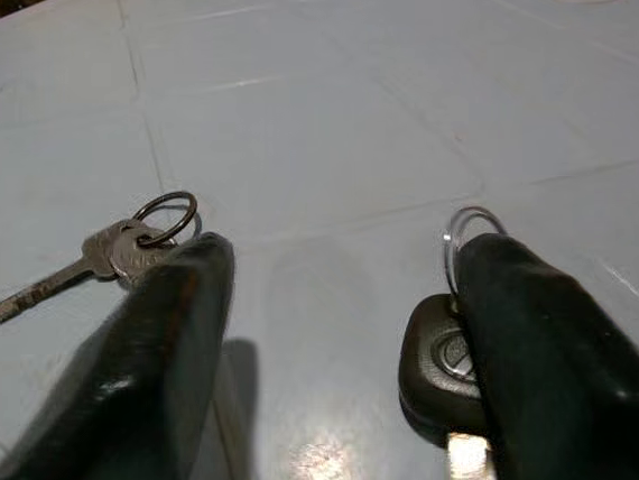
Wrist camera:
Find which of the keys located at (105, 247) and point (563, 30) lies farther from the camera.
Point (563, 30).

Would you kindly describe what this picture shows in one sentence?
Two dark gripper fingers reach over a pale tiled surface, with metal keys on a ring at the left and a black car key with a ring at the right.

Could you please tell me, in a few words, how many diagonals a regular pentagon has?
Five diagonals

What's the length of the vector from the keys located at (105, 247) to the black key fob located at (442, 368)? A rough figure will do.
Roughly 110 mm.

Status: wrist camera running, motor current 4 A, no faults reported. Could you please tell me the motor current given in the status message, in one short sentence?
The motor current is 4 A.

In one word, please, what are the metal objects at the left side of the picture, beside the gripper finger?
Keys

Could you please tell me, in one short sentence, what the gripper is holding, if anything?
The gripper's fingers are apart and it doesn't appear to be holding anything.

